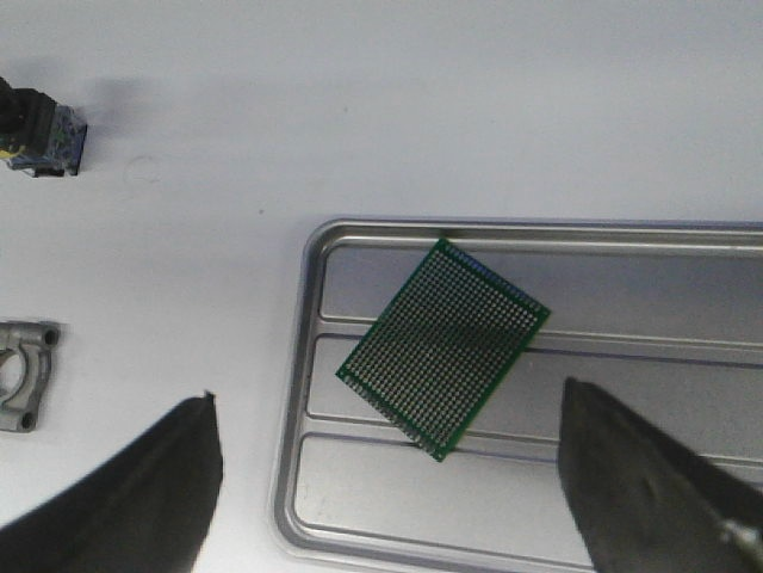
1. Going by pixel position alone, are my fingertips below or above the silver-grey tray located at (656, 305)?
below
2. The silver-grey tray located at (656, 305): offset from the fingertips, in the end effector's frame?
right 4.4 in, down 1.1 in and forward 5.1 in
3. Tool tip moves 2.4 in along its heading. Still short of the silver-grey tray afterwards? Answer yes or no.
yes
